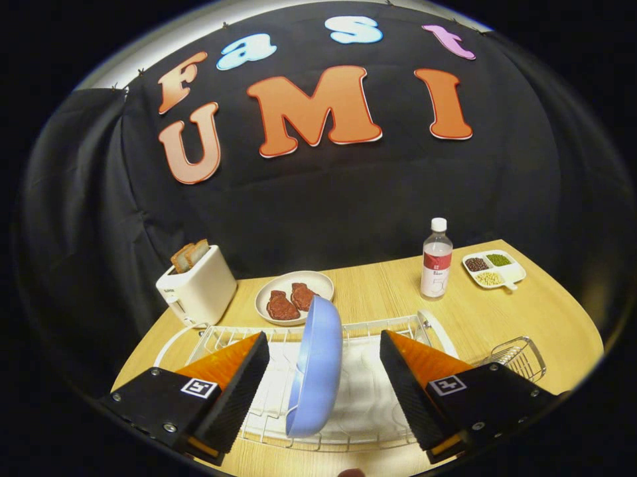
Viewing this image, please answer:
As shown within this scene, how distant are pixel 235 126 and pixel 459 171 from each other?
2.298 ft

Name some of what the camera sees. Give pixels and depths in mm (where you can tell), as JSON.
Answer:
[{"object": "blue plate", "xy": [314, 368], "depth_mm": 136}, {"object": "dish rack", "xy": [356, 434]}]

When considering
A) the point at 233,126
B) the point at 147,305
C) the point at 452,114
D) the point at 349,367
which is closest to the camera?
the point at 349,367

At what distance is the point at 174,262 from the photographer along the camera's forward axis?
1.452 ft

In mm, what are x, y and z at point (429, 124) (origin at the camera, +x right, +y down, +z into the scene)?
(315, -383, 482)

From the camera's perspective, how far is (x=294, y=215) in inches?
26.34

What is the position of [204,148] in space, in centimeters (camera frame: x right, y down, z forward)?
(-38.0, -34.8, 59.8)

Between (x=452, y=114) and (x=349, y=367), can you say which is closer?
(x=349, y=367)

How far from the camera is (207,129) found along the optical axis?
0.56 metres

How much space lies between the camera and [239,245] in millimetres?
747

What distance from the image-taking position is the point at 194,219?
72.7cm

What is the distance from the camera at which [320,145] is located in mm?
563

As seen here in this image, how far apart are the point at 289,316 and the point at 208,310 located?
0.651 ft

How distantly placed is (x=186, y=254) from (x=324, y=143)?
19.50 inches

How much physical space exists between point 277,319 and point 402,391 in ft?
1.28

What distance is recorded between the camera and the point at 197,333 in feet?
1.40

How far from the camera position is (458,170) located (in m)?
0.53

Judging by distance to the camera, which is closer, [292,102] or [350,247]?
[292,102]
